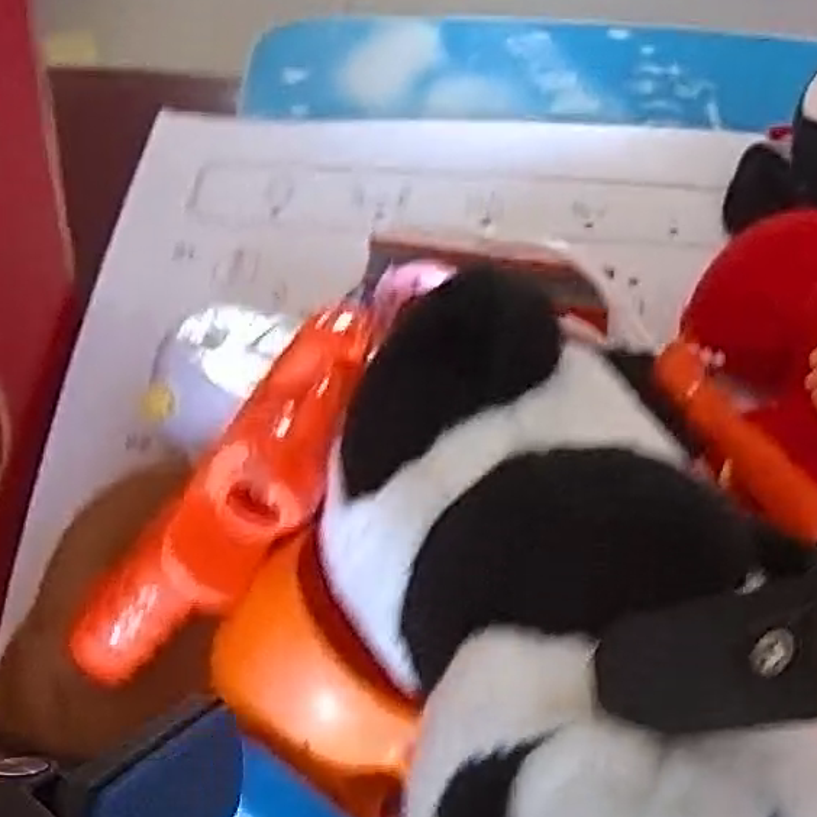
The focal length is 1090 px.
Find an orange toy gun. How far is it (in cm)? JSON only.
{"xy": [252, 491], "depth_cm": 24.5}
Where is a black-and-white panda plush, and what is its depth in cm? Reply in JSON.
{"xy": [510, 504], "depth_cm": 19.0}
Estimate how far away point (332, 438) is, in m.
0.26
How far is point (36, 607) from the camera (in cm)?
28.3
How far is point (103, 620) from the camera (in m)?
0.25
